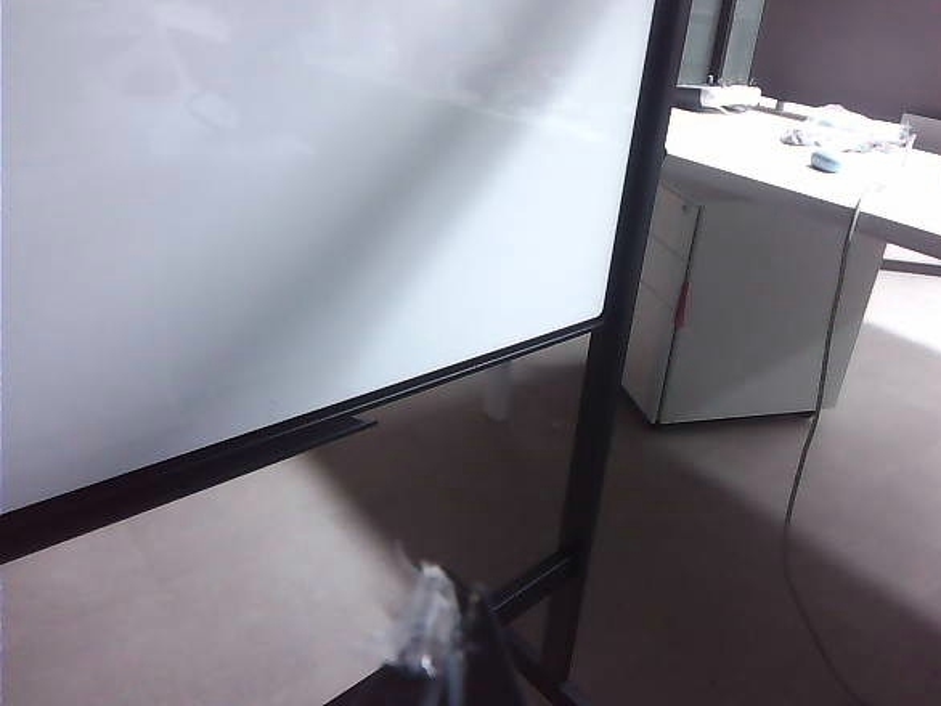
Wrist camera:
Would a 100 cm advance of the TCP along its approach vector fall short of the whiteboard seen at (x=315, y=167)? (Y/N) N
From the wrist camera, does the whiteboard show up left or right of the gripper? Left
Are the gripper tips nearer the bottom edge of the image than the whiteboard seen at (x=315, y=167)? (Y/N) Y
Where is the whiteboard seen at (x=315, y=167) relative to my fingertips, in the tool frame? Left 13.3 cm / down 6.3 cm / forward 40.1 cm
